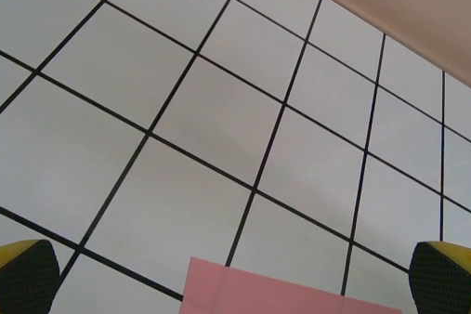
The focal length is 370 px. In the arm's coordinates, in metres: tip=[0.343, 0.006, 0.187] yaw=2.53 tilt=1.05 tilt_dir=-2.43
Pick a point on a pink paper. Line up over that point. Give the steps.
Pink paper: at (231, 307)
Where the gripper would land: (125, 307)
Error right in the image ~ 0.074 m
Error up in the image ~ 0.002 m
Image right, in the arm's axes = (cos(yaw), sin(yaw)) = (cos(2.53), sin(2.53)) = (-0.819, 0.574)
Image up, in the arm's axes = (-sin(yaw), cos(yaw)) = (-0.574, -0.819)
Move = error right * image right + error up * image up = 0.074 * (-0.819, 0.574) + 0.002 * (-0.574, -0.819) = (-0.062, 0.041) m
New position = tip + move = (0.343, 0.006) + (-0.062, 0.041) = (0.281, 0.047) m
Length of the move = sqrt((-0.062)**2 + 0.041**2) = 0.074 m
Lined up before the move (within 0.02 m)? 0.074 >= 0.02, so no
